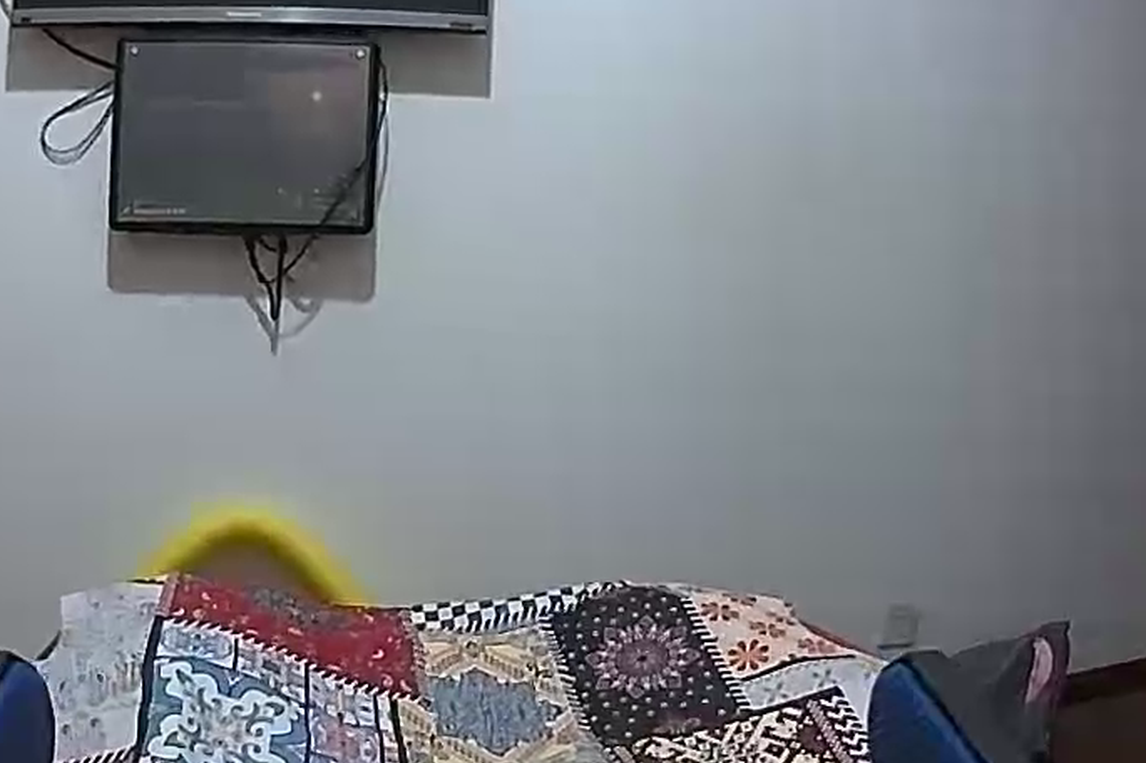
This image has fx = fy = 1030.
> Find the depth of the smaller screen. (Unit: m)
roughly 1.47 m
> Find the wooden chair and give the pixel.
I can't answer that: there isn't a wooden chair in the photo.
